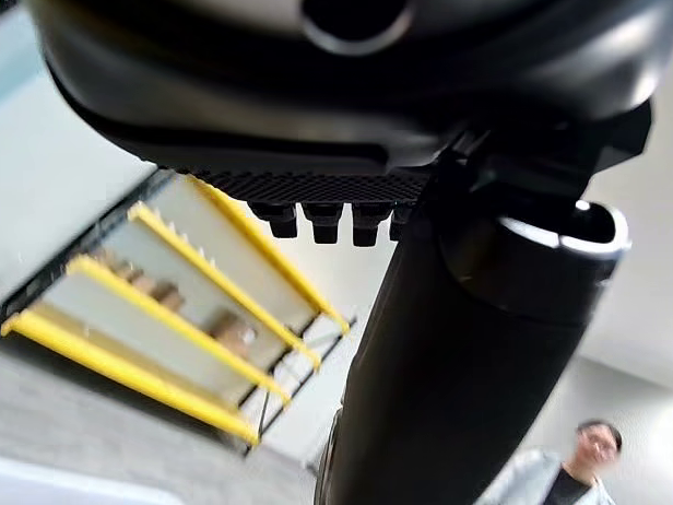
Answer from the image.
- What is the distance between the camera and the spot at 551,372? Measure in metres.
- 0.060 metres
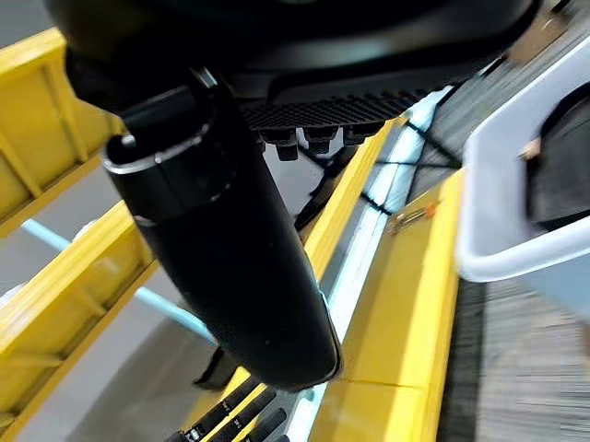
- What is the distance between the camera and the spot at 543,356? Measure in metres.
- 0.669 metres
